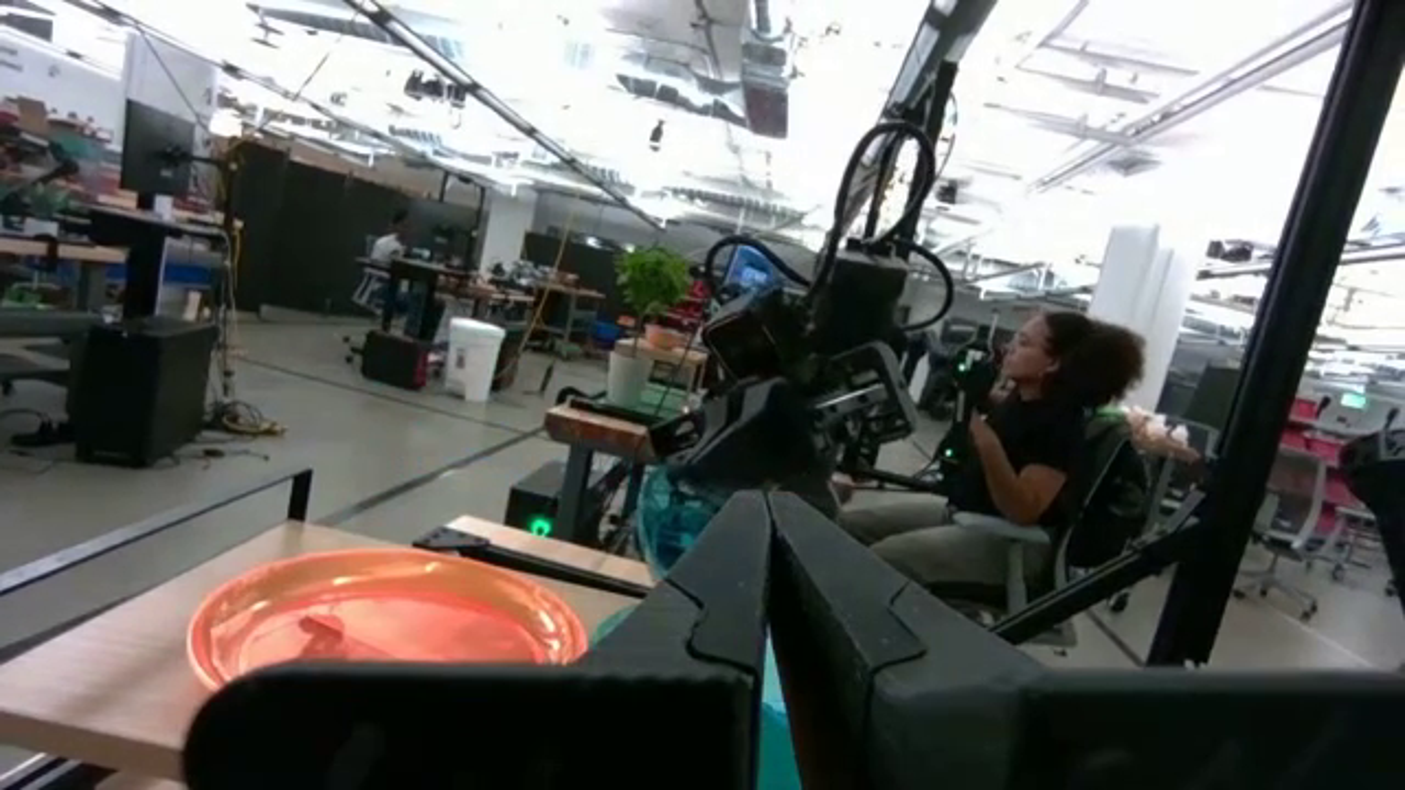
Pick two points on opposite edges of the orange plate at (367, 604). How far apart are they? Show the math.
Actual size: about 15.6 cm
Edges: (190, 626), (558, 598)
Size in pixels = sqrt((558 - 190)^2 + (626 - 598)^2) = 369 px
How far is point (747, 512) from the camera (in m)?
0.095
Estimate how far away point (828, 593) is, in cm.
7.2
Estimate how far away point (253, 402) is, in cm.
415.0
